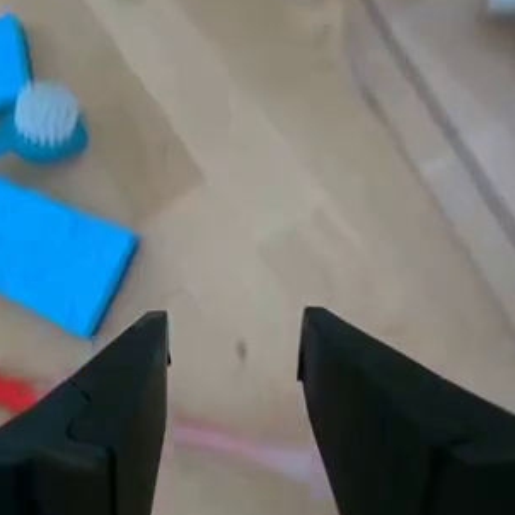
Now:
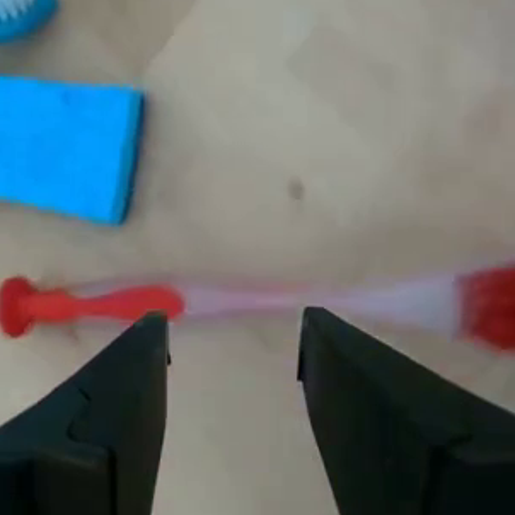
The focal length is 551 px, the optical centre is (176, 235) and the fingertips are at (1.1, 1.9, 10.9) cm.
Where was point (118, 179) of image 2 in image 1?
[100, 301]
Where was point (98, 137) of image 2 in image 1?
[90, 262]
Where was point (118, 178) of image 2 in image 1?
[100, 299]
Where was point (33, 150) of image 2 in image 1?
[33, 257]
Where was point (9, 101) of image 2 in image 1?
[24, 209]
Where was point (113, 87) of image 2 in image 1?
[115, 226]
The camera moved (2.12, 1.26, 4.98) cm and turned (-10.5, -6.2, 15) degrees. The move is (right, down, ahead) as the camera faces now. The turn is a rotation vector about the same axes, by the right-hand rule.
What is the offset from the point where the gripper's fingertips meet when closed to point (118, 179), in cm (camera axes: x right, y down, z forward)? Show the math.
Same point in image 1: (100, 301)
Lens distortion: small
Without the rotation = (100, 301) rotated by (10.5, 6.2, -15) degrees = (166, 210)
Parallax in x = 166 - 118 = 48 px
Pixels from centre = 166 - 176 = -10 px
Depth = (focal length * move right - pixels from centre * move ahead) / parallax = (551 * 2.12 - (-10) * 4.98) / 48 = (1168.12 - (-49.8)) / 48 = 1217.92 / 48 = 25.4 cm
Right of the camera = (x - centre x) * depth / focal length = (118 - 176) * 25.4 / 551 = -2.7 cm
Down from the camera = (y - centre y) * depth / focal length = (179 - 235) * 25.4 / 551 = -2.6 cm
Offset = (right, down, depth) - fingertips = (-2.7, -2.6, 25.4) - (1.1, 1.9, 10.9) = (-3.8, -4.5, 14.5) cm
Would closing now pinch that exact spot? no
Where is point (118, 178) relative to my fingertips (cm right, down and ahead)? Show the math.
Same point in image 1: (100, 299)
Lens distortion: small
Without the rotation = (100, 299) rotated by (10.5, 6.2, -15) degrees = (166, 208)
Parallax in x = 166 - 118 = 48 px
Pixels from centre = 166 - 176 = -10 px
Depth = (focal length * move right - pixels from centre * move ahead) / parallax = (551 * 2.12 - (-10) * 4.98) / 48 = (1168.12 - (-49.8)) / 48 = 1217.92 / 48 = 25.4 cm
Right of the camera = (x - centre x) * depth / focal length = (118 - 176) * 25.4 / 551 = -2.7 cm
Down from the camera = (y - centre y) * depth / focal length = (178 - 235) * 25.4 / 551 = -2.6 cm
Offset = (right, down, depth) - fingertips = (-2.7, -2.6, 25.4) - (1.1, 1.9, 10.9) = (-3.8, -4.5, 14.5) cm
Would closing now pinch that exact spot? no
